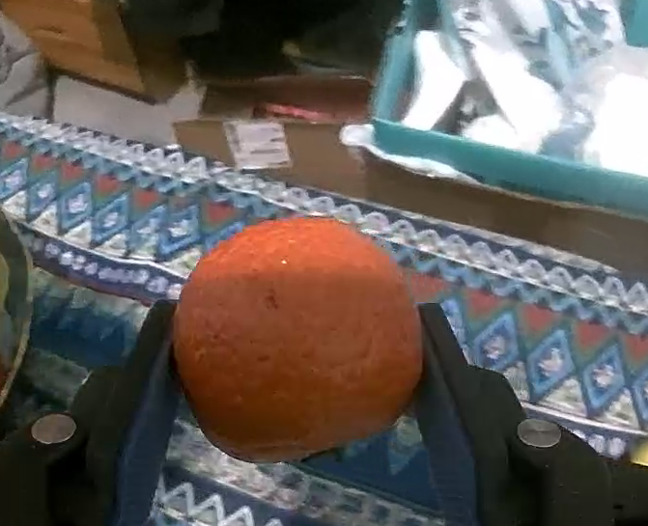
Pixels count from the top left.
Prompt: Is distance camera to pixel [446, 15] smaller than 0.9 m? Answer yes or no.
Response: Yes

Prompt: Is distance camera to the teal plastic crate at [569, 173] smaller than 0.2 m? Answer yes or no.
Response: No

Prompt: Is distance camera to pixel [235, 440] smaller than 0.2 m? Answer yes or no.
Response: Yes

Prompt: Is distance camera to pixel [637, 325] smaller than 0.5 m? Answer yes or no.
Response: Yes

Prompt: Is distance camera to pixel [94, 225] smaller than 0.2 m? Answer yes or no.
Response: No

